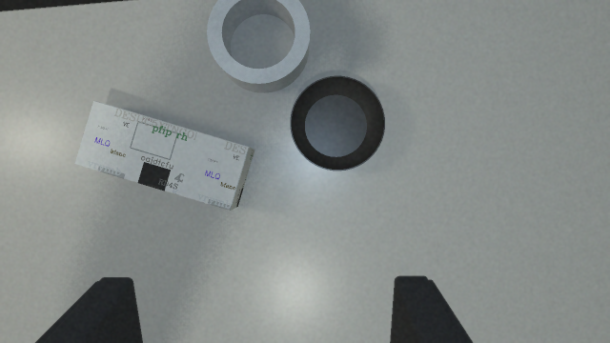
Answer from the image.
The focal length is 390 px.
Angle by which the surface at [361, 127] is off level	1 deg
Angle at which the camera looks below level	90 deg
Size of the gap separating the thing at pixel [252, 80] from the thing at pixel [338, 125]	0.019 meters
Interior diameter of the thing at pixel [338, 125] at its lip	0.101 meters
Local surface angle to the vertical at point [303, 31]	90 deg
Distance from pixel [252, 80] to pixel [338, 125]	0.111 meters
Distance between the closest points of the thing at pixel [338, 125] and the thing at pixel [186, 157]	0.045 meters
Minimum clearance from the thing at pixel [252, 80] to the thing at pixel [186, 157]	0.063 meters
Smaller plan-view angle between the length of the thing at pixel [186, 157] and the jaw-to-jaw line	17 deg
